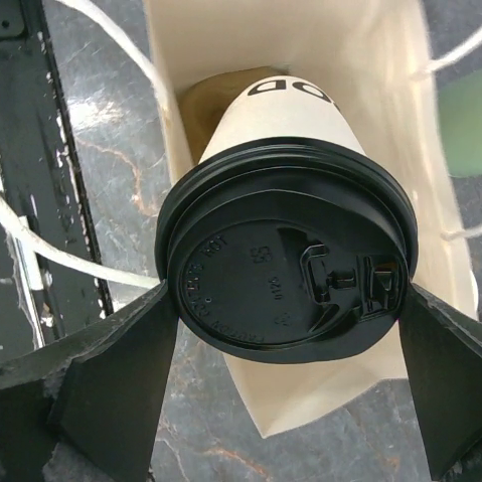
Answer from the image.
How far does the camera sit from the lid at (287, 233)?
12.7 centimeters
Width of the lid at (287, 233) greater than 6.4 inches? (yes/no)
no
